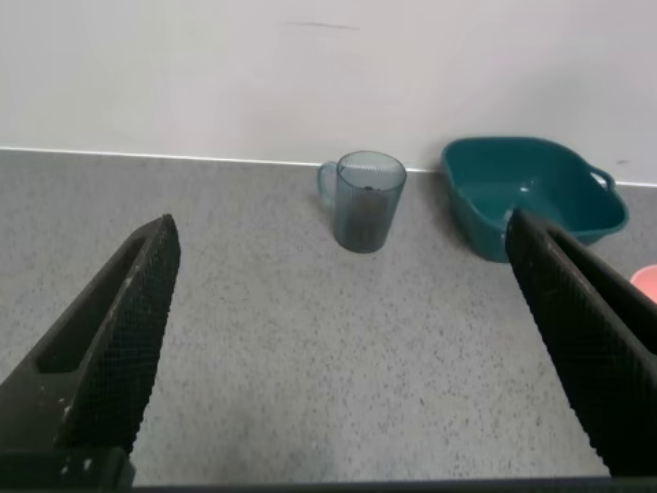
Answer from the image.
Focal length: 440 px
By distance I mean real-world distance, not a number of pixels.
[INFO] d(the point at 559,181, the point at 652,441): 65.9cm
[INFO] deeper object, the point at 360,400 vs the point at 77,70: the point at 77,70
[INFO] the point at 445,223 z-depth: 64.3cm
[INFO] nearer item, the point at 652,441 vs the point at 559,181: the point at 652,441
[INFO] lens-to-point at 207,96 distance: 65.1cm
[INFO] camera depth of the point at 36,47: 60.1cm
